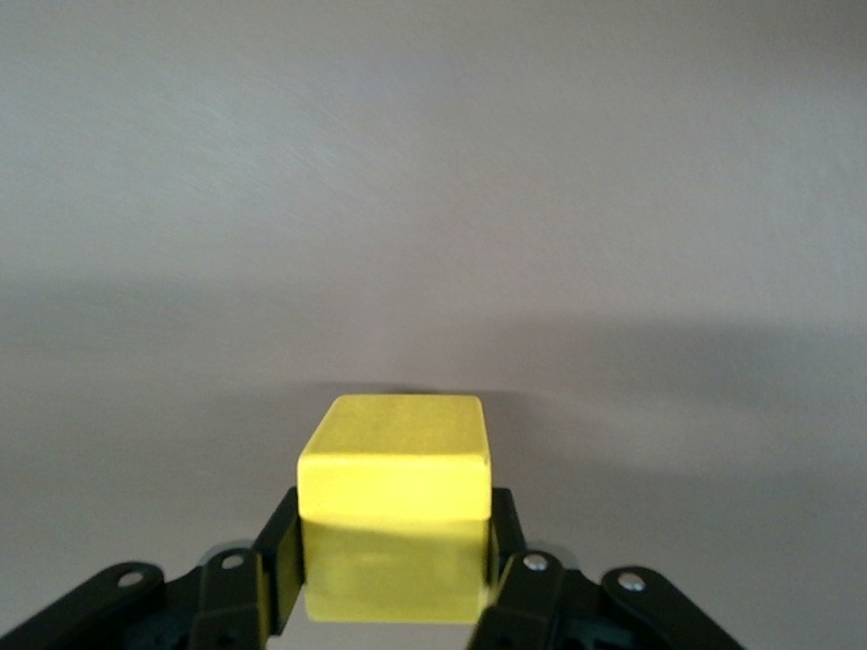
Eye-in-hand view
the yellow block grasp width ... 0.049 metres.
